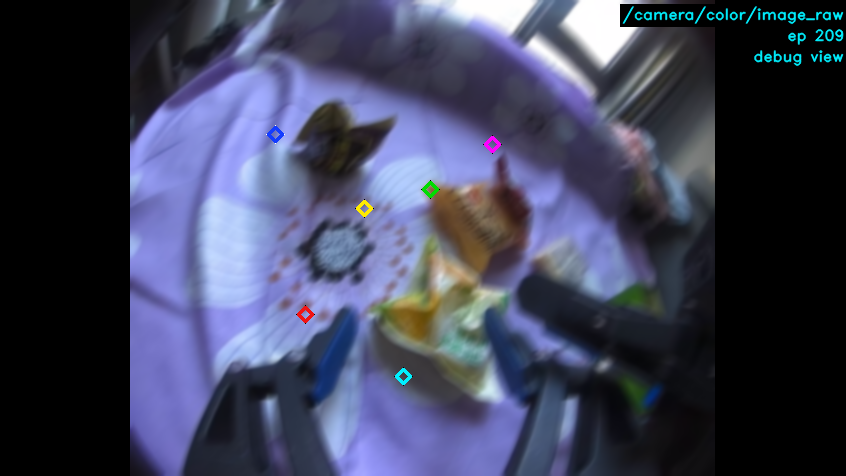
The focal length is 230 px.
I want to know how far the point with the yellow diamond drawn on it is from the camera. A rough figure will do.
17cm.
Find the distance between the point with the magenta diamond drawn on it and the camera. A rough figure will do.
32cm.
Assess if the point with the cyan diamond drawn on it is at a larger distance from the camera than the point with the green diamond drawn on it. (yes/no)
No.
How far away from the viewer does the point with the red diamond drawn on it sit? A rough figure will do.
11cm.
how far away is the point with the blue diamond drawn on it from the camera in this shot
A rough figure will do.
15cm.
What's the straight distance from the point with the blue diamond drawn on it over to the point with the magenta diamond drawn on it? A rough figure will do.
31cm.
